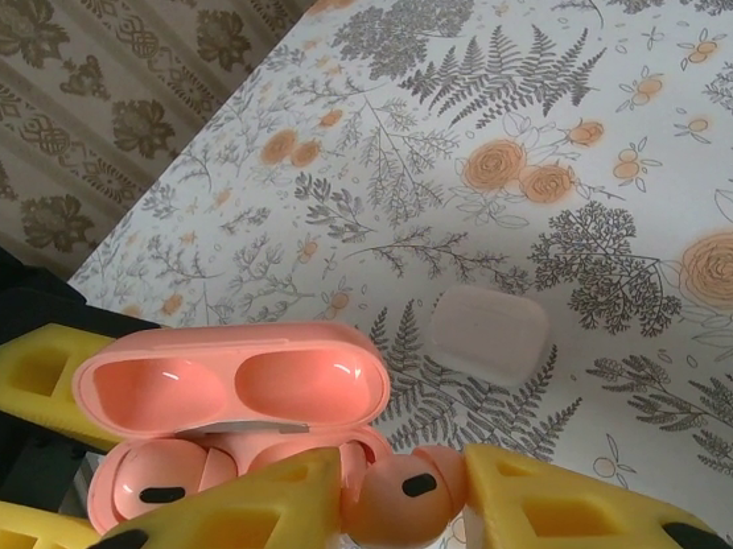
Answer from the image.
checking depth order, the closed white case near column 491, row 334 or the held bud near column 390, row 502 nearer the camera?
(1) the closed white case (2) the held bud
2
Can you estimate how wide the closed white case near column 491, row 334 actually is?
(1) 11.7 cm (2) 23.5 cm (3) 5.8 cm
3
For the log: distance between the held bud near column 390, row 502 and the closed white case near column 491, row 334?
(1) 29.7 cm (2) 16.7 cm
2
